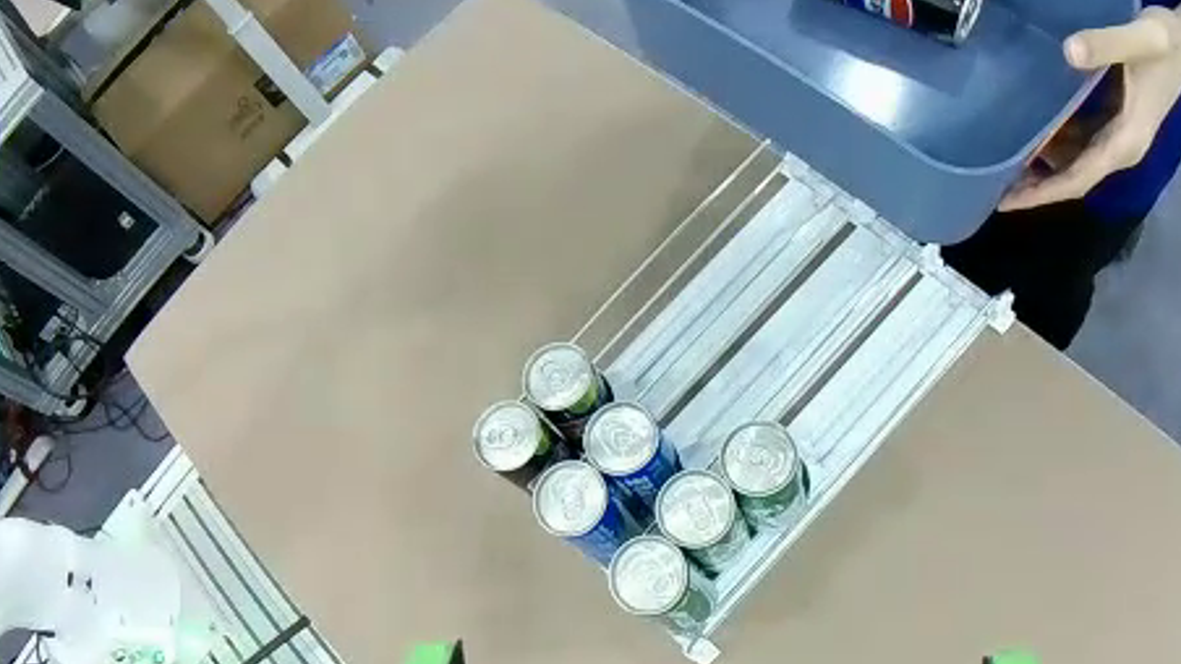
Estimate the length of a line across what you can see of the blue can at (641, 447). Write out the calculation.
True size ≈ 4.7 cm
Edge pixels: (610, 479), (660, 429)
Apparent size = √((660 - 610)² + (479 - 429)²) = 71 px
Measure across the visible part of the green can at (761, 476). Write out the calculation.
True size ≈ 4.7 cm
Edge pixels: (734, 490), (800, 457)
Apparent size = √((800 - 734)² + (490 - 457)²) = 74 px
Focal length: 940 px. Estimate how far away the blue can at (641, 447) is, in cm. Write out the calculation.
Depth = focal length · true size / apparent size = 940 · 4.7 / 71 = 62.2 cm
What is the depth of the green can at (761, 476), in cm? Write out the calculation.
Depth = focal length · true size / apparent size = 940 · 4.7 / 74 = 59.7 cm
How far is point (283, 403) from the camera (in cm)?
84.1
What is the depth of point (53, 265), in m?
1.637
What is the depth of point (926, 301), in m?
0.766
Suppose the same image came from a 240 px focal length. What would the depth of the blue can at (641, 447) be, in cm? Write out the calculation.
Depth = focal length · true size / apparent size = 240 · 4.7 / 71 = 15.9 cm
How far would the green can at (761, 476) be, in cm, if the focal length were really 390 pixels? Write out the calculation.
Depth = focal length · true size / apparent size = 390 · 4.7 / 74 = 24.8 cm
